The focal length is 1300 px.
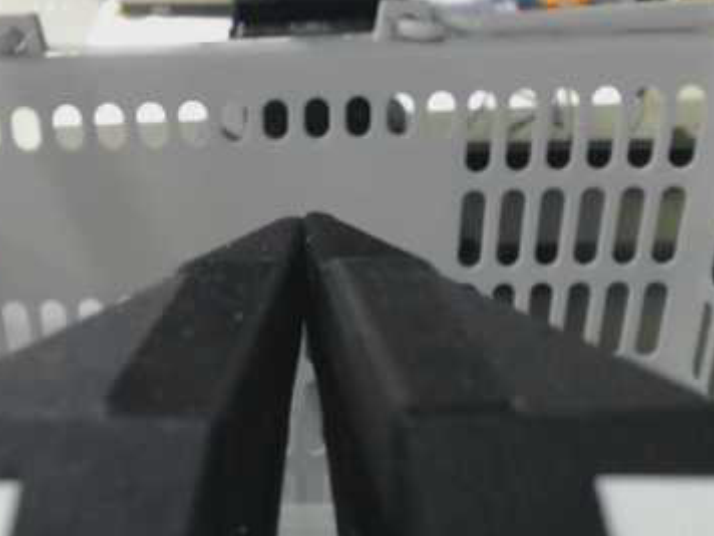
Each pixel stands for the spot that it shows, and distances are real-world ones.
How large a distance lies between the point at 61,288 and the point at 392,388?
15.78 inches

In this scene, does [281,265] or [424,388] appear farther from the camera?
[281,265]

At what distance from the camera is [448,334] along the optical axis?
0.104 metres

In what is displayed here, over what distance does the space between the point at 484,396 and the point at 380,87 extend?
1.211ft

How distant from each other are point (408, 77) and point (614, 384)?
0.368 m

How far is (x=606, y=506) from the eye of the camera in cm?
7.9

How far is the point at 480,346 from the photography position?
3.98 inches

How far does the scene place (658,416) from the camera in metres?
0.087

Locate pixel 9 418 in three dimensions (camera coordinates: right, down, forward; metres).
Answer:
(-0.023, 0.010, 0.085)

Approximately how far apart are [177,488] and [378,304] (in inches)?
1.48

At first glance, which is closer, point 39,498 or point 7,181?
point 39,498

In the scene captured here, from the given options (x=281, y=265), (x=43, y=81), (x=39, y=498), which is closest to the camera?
(x=39, y=498)

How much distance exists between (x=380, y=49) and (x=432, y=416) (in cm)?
36.8

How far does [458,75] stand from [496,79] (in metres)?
0.014

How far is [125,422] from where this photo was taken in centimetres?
8.5

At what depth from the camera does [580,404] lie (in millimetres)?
87

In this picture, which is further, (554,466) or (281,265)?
(281,265)

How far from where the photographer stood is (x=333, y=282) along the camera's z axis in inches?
4.83

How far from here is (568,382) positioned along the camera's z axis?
0.302 ft

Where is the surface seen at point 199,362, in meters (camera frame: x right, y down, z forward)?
(-0.012, 0.007, 0.098)

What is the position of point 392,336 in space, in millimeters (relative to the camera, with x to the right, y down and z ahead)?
(3, 5, 104)

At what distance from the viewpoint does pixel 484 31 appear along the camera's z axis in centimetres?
45.0

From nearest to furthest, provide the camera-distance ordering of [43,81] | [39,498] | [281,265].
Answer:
[39,498] < [281,265] < [43,81]
